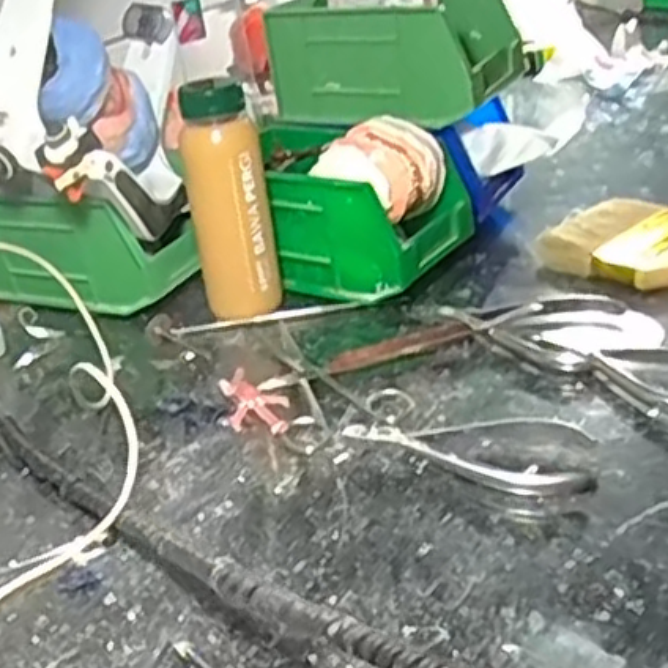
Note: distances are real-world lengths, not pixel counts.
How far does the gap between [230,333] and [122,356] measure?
2.80 inches

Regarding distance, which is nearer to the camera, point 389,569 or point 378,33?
point 389,569

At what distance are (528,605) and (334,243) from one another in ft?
1.00

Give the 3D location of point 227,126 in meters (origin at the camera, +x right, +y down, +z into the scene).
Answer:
(-0.065, -0.126, 0.571)

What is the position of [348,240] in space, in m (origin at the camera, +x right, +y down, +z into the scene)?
(0.010, -0.061, 0.611)

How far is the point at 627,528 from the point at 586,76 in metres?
0.74

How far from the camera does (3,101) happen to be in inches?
22.73

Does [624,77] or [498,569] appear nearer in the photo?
[498,569]

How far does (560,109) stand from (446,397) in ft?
2.16

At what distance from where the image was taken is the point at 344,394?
0.53m

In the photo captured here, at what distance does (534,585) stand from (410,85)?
15.35 inches

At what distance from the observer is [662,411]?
0.48 metres

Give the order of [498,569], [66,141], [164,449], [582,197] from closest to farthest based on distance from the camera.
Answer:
[498,569], [164,449], [66,141], [582,197]

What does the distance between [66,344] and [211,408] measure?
0.488 feet

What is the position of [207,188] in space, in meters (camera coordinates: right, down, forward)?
(-0.080, -0.091, 0.589)

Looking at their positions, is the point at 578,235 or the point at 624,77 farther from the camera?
the point at 624,77

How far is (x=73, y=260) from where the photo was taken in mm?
653

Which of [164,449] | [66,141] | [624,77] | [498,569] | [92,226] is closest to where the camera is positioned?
[498,569]

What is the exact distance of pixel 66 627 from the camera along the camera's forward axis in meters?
0.40

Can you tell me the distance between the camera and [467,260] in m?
0.69

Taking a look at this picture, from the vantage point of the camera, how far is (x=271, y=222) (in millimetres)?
612

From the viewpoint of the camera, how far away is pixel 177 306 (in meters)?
0.67

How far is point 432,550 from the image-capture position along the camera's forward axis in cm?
41.3
